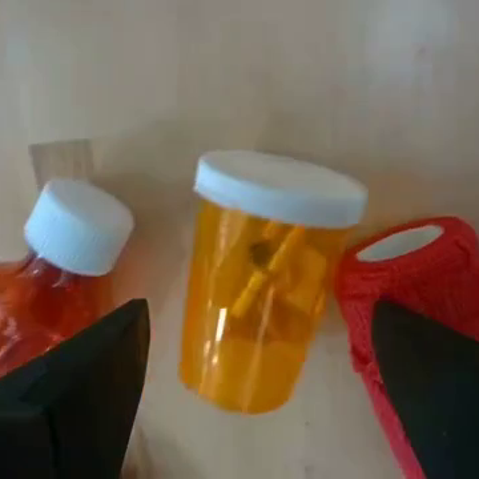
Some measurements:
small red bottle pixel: (12, 338)
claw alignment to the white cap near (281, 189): right: 0.4 cm, up: 3.2 cm
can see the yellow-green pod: no
